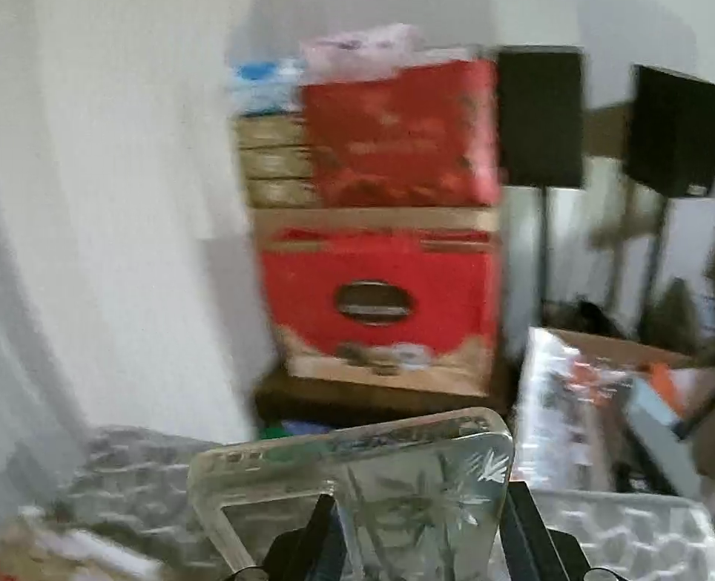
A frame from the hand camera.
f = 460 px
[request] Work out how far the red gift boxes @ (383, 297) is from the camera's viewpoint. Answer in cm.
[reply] About 63 cm.
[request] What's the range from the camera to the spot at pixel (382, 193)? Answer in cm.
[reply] Depth: 66 cm.
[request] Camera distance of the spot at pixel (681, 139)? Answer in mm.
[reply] Its depth is about 579 mm.
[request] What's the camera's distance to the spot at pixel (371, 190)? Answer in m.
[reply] Approximately 0.67 m.
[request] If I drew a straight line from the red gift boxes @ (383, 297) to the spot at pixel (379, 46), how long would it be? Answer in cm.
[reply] That's roughly 37 cm.
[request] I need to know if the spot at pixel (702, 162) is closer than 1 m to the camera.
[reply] Yes.
